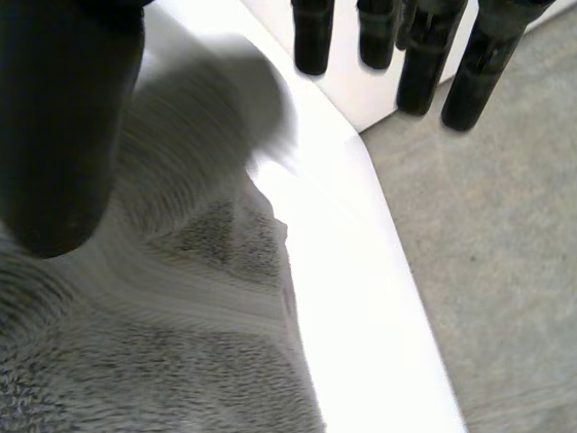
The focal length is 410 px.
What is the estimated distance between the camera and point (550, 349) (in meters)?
0.518

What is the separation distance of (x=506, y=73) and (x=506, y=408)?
21.99 inches

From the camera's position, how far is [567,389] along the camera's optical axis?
19.35 inches

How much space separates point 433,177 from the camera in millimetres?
728

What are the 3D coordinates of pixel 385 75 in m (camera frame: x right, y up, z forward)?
(0.182, 0.266, 0.751)

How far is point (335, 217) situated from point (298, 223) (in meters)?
0.104

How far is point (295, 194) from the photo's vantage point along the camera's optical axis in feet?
1.379

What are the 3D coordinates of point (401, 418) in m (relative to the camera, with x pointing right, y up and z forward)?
(0.107, -0.191, 0.383)

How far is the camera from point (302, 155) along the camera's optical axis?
49.7 cm

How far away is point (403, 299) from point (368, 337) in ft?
0.598

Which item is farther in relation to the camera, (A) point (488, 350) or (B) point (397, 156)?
(B) point (397, 156)

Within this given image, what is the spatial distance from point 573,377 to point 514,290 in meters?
0.126

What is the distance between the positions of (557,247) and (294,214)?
41.1cm

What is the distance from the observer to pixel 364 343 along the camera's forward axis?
0.392 metres

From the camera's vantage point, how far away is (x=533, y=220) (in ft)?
1.944

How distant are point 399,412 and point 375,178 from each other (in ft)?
1.602

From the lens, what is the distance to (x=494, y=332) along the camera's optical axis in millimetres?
566

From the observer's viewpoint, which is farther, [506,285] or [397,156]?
[397,156]

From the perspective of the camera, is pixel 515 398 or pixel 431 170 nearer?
pixel 515 398

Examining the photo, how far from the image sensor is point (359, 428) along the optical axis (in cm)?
30.8

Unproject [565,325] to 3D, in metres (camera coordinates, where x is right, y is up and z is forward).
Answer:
(0.361, -0.143, 0.518)
